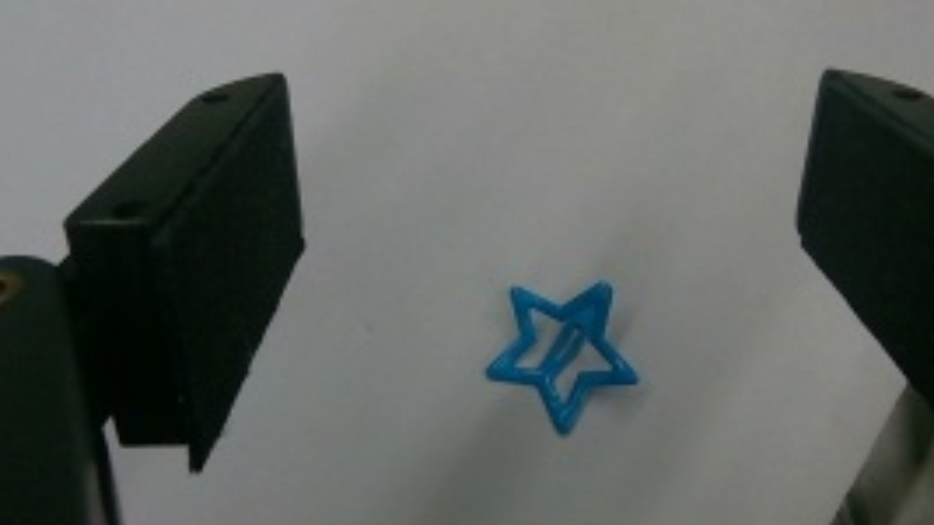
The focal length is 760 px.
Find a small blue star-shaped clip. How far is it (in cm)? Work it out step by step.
Position in the image: (561, 355)
Opposite edges: (487, 364), (619, 354)
Apparent span = √((619 - 487)² + (364 - 354)²) = 132 px
Physical span ≈ 2.8 cm
Distance from the camera = focal length · physical span / apparent span = 760 · 2.8 / 132 = 16.1 cm
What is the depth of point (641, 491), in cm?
15.2
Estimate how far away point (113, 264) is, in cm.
7.1
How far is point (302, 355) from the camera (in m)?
0.163
